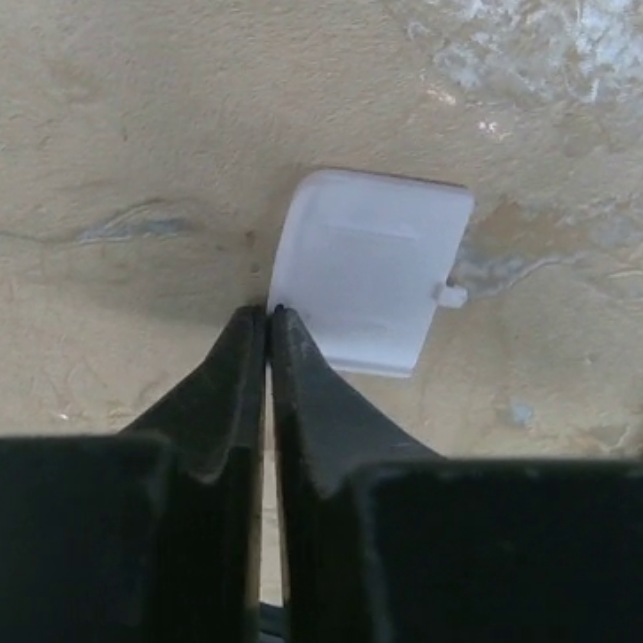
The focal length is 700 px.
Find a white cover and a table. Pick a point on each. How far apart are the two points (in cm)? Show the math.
White cover: pixel (374, 270), depth ≈ 14.2 cm
Table: pixel (48, 71), depth ≈ 12.1 cm
Gap in the image plane ≈ 6.9 cm
Depth gap = 14.2 − 12.1 = 2.1 cm
Total distance = √(gap in the image plane² + depth gap²) = √(6.9² + 2.1²) = 7.2 cm
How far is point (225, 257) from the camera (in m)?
0.143
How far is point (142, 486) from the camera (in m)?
0.034
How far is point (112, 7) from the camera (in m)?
0.114
